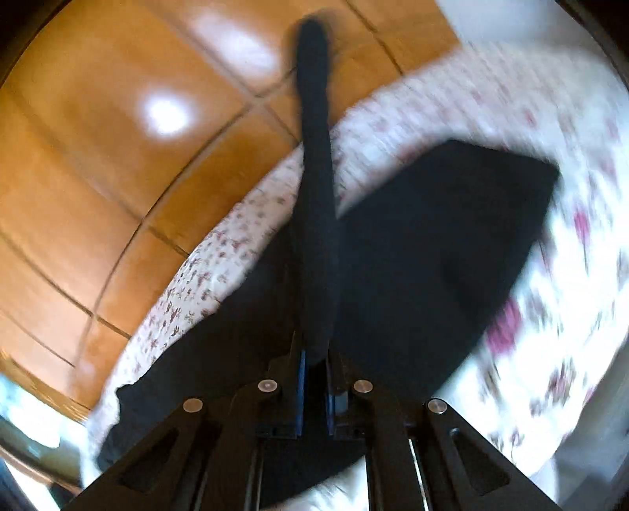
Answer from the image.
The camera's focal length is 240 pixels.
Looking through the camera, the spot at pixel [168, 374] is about 17.8cm away.
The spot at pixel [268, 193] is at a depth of 41.1cm.
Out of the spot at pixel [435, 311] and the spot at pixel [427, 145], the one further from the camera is the spot at pixel [427, 145].
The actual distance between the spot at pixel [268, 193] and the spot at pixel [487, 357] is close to 40.4cm.
